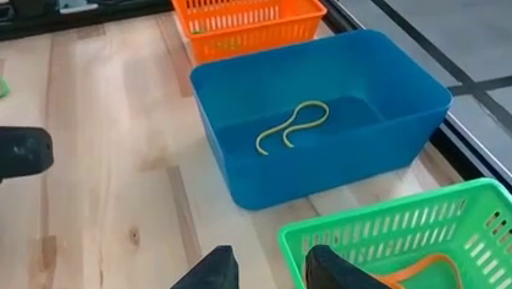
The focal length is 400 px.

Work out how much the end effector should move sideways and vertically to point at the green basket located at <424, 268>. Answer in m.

0.119 m to the right, then 0.089 m down

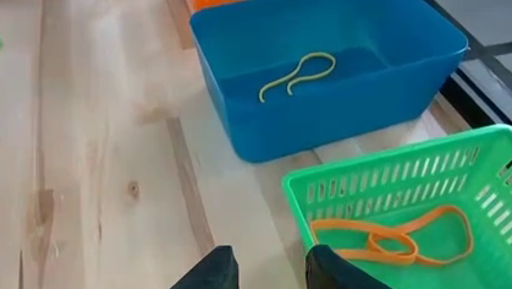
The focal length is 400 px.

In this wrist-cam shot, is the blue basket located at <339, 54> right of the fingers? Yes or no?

yes

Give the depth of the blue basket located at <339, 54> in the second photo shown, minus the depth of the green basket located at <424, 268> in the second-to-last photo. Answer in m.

0.108 m

